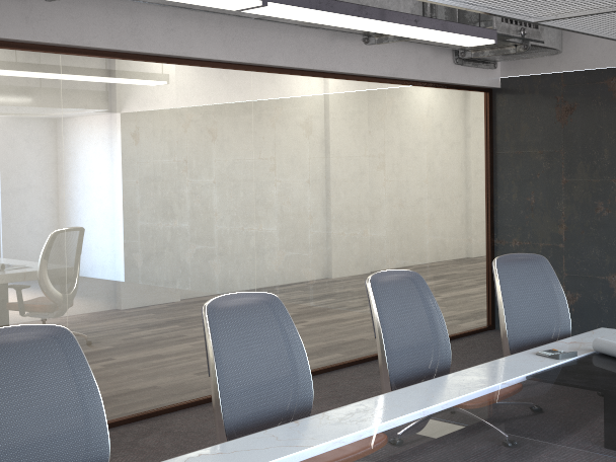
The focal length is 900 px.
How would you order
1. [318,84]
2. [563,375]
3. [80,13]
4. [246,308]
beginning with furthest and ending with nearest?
[318,84], [80,13], [563,375], [246,308]

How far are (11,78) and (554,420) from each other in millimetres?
3794

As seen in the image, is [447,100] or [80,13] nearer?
[80,13]

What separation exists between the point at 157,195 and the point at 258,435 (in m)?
3.29

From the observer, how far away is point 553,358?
419cm

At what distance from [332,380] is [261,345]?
360 cm

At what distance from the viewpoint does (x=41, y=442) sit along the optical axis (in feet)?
9.51

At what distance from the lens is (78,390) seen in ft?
9.92

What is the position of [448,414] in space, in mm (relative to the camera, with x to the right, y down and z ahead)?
(519, 679, 3322)

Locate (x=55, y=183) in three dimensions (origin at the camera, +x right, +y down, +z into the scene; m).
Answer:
(-1.55, -0.29, 5.64)

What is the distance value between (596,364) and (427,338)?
2.58ft

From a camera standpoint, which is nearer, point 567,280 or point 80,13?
point 80,13

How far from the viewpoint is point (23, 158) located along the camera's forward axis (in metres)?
5.49

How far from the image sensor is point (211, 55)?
20.6ft

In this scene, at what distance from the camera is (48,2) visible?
5.42m

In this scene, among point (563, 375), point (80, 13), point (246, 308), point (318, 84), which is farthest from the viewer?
point (318, 84)

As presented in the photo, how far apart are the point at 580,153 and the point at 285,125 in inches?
119

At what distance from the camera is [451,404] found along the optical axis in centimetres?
346

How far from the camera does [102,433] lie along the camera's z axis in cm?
304

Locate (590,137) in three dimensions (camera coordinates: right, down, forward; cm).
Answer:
(262, -87, 817)

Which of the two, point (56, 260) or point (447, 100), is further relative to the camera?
point (447, 100)

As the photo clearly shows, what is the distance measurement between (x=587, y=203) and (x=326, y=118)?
271 centimetres

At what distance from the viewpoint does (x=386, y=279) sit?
4.25 meters
